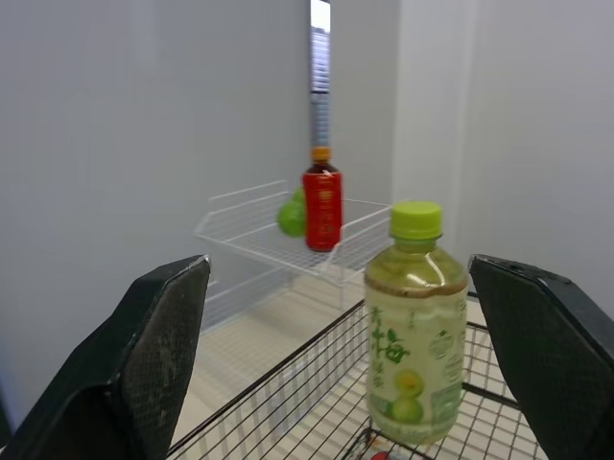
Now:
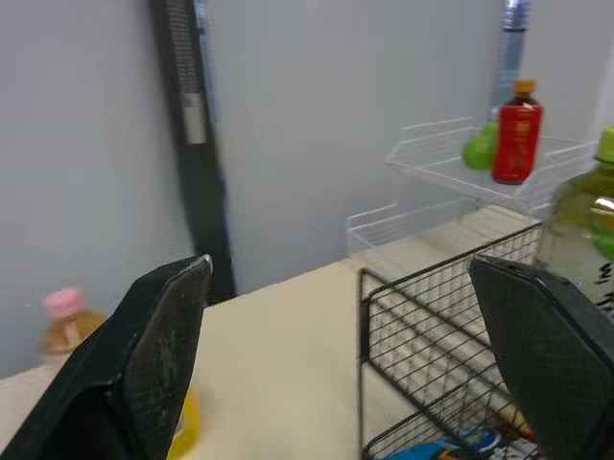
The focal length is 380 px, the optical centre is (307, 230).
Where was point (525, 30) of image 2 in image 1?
[327, 93]
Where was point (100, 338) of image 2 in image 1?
on the gripper
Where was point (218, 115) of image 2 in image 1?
out of view
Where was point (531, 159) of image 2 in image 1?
[338, 226]
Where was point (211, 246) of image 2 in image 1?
out of view
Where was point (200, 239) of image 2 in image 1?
out of view
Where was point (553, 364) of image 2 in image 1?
on the gripper
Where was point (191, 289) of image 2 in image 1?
on the gripper
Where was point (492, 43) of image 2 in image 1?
[301, 107]
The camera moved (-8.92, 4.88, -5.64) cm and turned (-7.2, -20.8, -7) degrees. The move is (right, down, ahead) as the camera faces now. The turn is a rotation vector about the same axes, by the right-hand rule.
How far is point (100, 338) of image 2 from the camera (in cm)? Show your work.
Match in image 1: it moves with the camera, so can't triangulate
Depth ≈ 6.2 cm
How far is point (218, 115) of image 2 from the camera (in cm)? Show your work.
Match in image 1: out of view, so can't triangulate
Depth ≈ 65.3 cm
